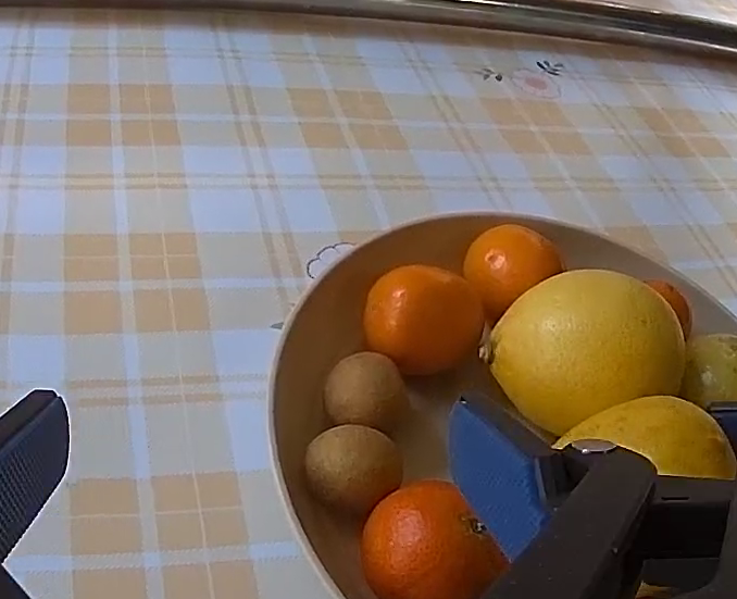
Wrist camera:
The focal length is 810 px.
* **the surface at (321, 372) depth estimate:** 24.2 cm
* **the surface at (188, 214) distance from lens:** 30.6 cm
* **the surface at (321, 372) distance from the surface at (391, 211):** 11.4 cm
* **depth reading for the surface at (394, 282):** 25.5 cm
